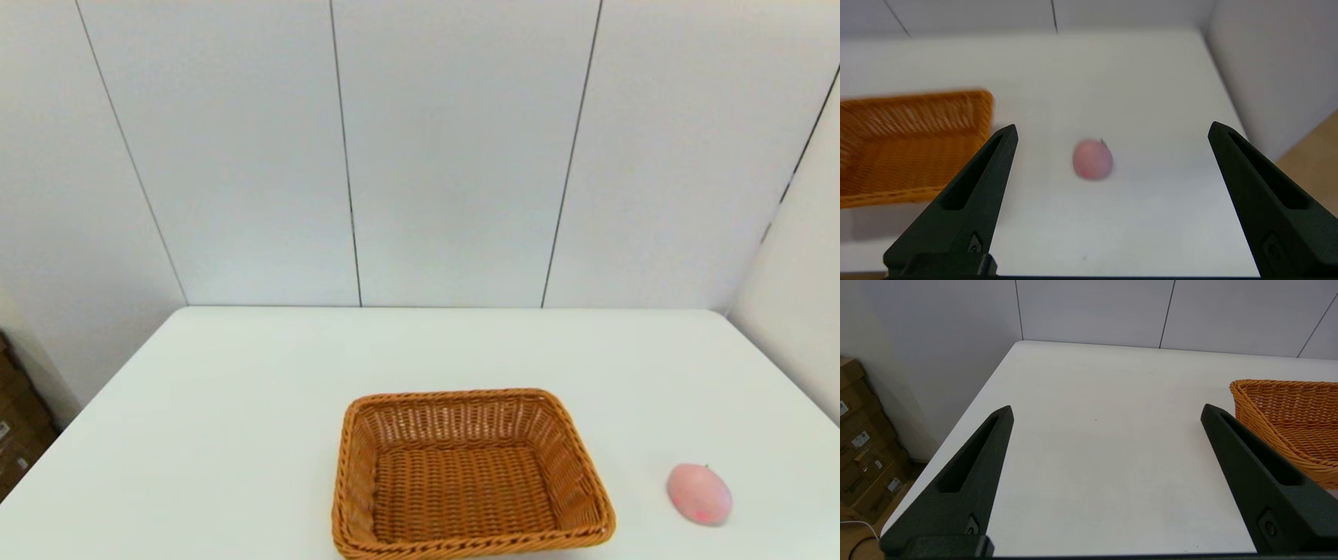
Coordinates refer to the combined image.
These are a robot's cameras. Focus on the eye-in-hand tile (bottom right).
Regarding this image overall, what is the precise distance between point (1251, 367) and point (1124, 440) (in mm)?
478

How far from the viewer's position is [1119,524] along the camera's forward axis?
30.4 cm

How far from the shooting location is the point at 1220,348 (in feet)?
2.351

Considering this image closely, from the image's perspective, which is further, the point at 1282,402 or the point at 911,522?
the point at 1282,402

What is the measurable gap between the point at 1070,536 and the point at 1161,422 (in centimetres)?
26.7

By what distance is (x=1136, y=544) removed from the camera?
28.7 centimetres

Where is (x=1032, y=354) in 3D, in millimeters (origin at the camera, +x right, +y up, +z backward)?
(-154, 178, -641)

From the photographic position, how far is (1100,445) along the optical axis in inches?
15.99

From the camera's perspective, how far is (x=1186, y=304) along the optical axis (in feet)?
2.105

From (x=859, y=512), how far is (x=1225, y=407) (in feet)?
3.983

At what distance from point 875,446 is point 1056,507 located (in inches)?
38.10

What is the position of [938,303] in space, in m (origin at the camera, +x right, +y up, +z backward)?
(-0.409, 0.319, -0.660)

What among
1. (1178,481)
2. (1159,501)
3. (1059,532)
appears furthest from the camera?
(1178,481)

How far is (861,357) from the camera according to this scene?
30.94 inches

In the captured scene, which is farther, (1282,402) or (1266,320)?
(1266,320)

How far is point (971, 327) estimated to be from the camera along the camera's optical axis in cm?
69.7

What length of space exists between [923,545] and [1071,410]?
0.419 meters

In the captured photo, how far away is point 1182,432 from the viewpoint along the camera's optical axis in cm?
44.4

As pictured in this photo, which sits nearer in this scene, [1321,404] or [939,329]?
[1321,404]

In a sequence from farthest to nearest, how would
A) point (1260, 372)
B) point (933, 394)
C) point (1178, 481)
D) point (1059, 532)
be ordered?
point (933, 394), point (1260, 372), point (1178, 481), point (1059, 532)

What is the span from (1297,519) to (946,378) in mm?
932

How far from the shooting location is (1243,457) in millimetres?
91

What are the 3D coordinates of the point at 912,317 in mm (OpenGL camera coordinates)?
(-501, 294, -689)
